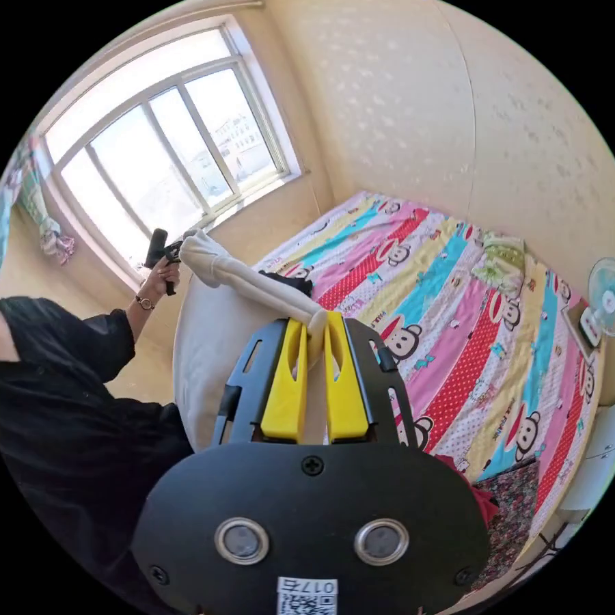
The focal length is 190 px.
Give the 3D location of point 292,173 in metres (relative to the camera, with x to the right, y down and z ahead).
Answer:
(-0.169, -1.479, 1.824)

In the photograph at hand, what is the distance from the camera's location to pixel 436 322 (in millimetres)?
776

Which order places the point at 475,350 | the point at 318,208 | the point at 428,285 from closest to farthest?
1. the point at 475,350
2. the point at 428,285
3. the point at 318,208

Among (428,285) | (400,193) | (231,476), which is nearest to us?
(231,476)

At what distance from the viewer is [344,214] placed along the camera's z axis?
155.1 cm

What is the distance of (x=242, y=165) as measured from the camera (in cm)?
161.6

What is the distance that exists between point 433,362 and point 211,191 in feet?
7.33

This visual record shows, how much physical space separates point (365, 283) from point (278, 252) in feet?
2.53

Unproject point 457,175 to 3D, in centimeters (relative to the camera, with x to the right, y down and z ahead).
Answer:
(102.6, -94.0, 89.5)

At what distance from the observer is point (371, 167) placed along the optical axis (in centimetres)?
144.9

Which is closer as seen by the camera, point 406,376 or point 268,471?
point 268,471

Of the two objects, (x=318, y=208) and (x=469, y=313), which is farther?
(x=318, y=208)

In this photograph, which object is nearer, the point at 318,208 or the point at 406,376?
the point at 406,376

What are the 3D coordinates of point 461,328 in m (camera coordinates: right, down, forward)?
(0.716, 0.087, 0.712)

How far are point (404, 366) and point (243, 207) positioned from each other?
1817mm

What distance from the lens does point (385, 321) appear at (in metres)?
0.86

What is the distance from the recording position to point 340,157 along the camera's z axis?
63.50 inches

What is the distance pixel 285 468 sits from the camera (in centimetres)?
4.2

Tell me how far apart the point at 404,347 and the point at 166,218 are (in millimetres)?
2202

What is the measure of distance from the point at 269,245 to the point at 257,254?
15.7 cm

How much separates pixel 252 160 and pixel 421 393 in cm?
238.0

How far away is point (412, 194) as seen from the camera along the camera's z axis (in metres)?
1.32

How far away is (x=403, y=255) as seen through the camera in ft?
3.52
